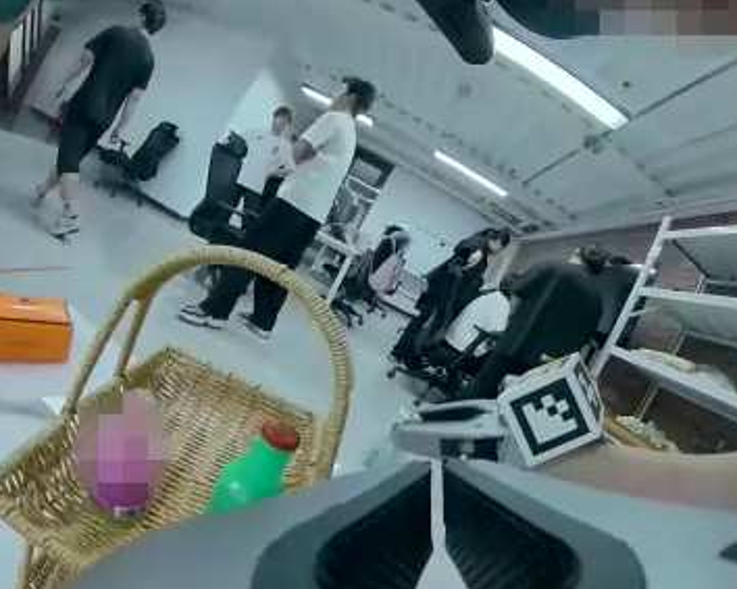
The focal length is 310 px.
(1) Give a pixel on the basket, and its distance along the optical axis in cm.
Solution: (190, 400), 25 centimeters
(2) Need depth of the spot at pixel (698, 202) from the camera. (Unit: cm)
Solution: The camera is 165 centimeters from the spot at pixel (698, 202).
